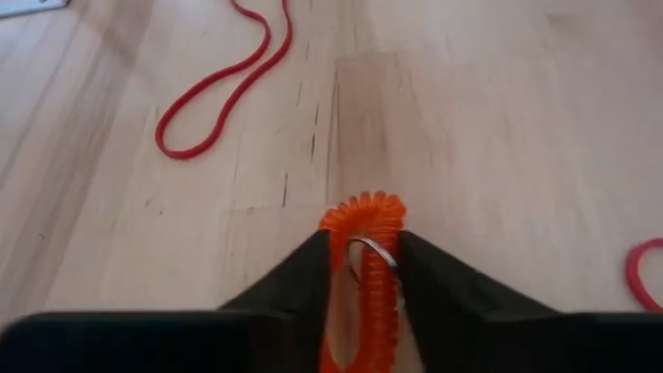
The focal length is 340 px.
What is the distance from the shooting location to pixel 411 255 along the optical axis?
87 millimetres

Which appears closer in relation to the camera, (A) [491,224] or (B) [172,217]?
(A) [491,224]

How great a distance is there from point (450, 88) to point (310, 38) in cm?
6.8

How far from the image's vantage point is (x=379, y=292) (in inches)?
3.67

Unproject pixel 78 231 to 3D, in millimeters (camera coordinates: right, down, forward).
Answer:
(-103, 17, 134)

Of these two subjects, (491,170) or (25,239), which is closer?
(491,170)

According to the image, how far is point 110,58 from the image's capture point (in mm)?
174

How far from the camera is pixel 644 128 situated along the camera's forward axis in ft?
0.362

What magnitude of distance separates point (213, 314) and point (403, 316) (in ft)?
0.233

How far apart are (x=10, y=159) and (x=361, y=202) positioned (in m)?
0.170

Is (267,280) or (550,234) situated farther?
(550,234)

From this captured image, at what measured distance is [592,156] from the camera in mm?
110

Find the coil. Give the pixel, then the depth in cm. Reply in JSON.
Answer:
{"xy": [342, 224], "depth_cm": 10.2}

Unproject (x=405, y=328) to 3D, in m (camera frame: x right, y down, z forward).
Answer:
(0.020, 0.040, 0.095)

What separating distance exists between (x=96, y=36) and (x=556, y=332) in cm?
23.6

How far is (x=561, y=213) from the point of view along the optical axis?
104mm

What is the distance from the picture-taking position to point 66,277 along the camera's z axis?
0.414 ft

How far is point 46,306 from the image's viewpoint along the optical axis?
0.123 metres
